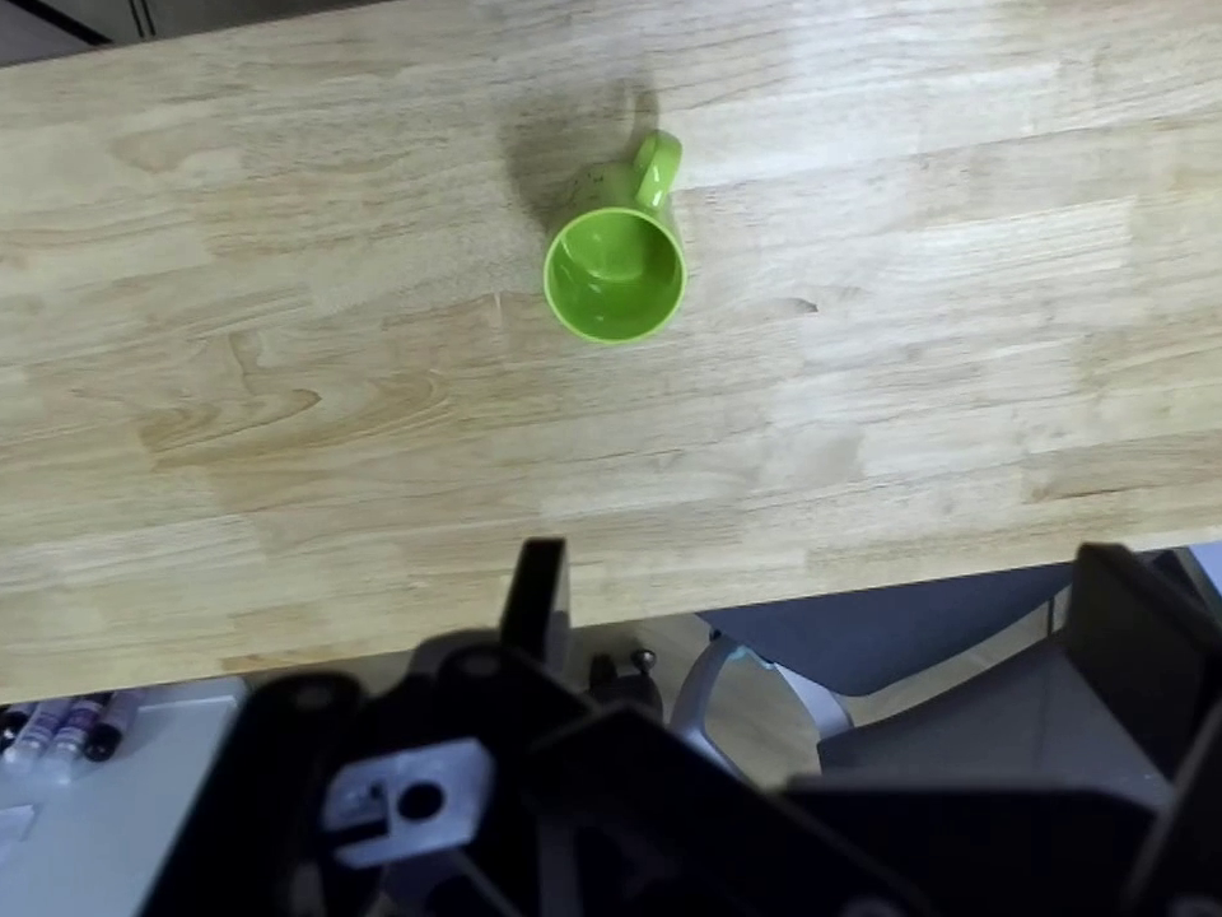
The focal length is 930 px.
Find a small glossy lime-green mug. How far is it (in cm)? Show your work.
Pixel: (612, 265)
Edges: (611, 163), (617, 342)
Apparent size = sqrt((617 - 611)^2 + (342 - 163)^2) = 179 px
Physical size ≈ 11.4 cm
Depth = focal length * physical size / apparent size = 930 * 11.4 / 179 = 59.2 cm
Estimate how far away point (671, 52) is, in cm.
57.4
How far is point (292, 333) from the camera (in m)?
0.67
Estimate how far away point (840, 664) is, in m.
1.19
